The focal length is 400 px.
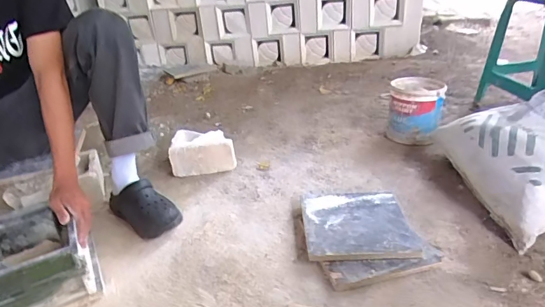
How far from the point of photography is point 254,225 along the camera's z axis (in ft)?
3.35

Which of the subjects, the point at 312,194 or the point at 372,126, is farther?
the point at 372,126

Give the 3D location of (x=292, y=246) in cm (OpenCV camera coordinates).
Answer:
(4.7, 21.8, 95.2)

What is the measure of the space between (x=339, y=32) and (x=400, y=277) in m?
1.70

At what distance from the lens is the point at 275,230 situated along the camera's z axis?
3.285 feet

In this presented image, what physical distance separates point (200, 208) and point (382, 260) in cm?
48.2

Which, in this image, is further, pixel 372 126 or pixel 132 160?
pixel 372 126

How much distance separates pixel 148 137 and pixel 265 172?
406 mm

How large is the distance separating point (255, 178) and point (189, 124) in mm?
517

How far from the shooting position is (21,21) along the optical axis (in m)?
0.87

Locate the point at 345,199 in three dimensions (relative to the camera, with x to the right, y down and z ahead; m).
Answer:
(0.191, 0.121, 1.058)

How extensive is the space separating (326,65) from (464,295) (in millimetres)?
1704

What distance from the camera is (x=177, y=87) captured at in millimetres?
2015

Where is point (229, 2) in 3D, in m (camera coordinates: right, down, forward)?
(-0.213, -0.750, 2.005)

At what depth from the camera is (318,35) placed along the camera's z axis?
7.481ft

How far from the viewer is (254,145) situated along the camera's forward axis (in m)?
1.41

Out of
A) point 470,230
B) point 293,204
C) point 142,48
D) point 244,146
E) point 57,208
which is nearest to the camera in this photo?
point 57,208

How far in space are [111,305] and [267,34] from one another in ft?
5.43

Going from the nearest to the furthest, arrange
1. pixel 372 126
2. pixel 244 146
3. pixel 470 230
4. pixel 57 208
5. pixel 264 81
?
pixel 57 208 → pixel 470 230 → pixel 244 146 → pixel 372 126 → pixel 264 81

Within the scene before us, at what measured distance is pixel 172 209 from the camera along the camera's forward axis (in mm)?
977

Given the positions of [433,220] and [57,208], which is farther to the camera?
[433,220]

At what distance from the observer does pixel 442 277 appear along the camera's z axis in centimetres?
84.8

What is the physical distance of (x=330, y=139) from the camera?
145.4 centimetres
